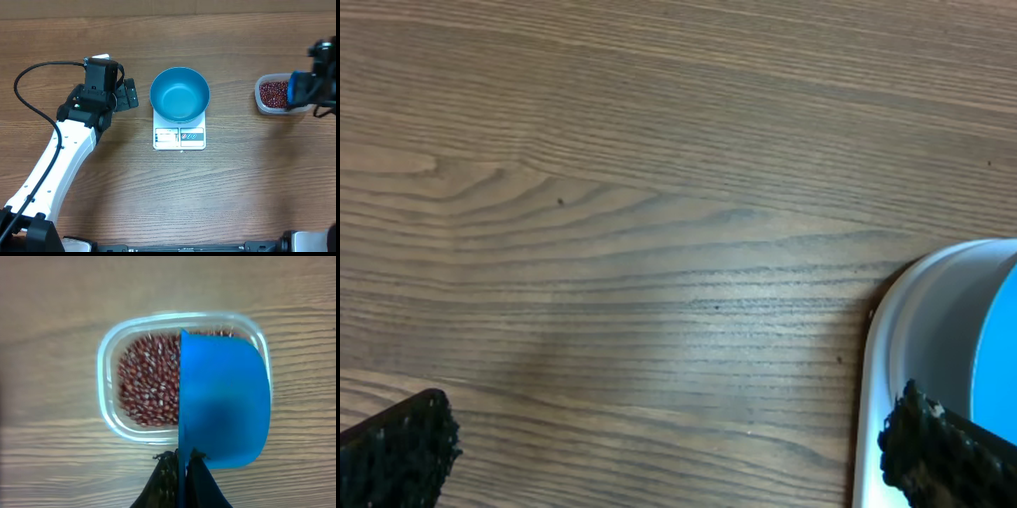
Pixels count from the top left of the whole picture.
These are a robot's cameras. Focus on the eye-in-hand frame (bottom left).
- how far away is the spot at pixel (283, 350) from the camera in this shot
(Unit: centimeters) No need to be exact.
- 27 cm
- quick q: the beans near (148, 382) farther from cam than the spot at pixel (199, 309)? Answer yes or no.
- No
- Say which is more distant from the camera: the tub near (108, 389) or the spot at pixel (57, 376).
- The spot at pixel (57, 376)
